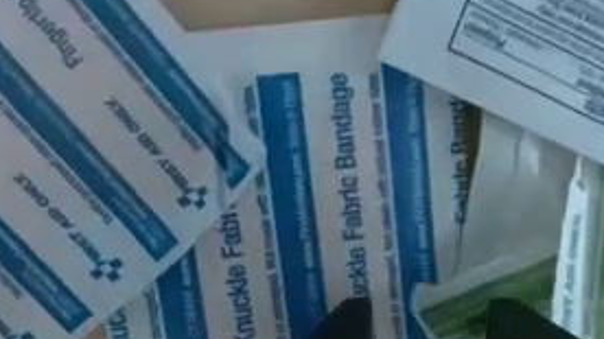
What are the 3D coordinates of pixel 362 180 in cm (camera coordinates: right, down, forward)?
(0.9, 0.2, 10.5)

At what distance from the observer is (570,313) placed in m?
0.109

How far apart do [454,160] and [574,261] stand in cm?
2.6

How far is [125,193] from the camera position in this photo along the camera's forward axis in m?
0.102

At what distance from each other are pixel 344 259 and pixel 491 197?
0.024 m

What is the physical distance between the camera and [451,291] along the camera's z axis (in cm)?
10.7

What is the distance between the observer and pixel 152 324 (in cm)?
10.3

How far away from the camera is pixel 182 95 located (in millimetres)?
102

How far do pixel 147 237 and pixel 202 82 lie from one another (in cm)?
2.3

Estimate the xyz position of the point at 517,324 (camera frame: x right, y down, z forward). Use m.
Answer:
(0.030, 0.022, 0.096)

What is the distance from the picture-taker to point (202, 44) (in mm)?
101

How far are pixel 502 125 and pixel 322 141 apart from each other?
0.027 meters

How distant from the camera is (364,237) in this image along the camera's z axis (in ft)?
0.346

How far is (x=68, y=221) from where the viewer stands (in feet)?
0.332

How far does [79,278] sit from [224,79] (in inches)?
1.34

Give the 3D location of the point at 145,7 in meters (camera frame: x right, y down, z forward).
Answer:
(-0.021, -0.022, 0.100)

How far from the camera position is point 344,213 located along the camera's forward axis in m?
0.105
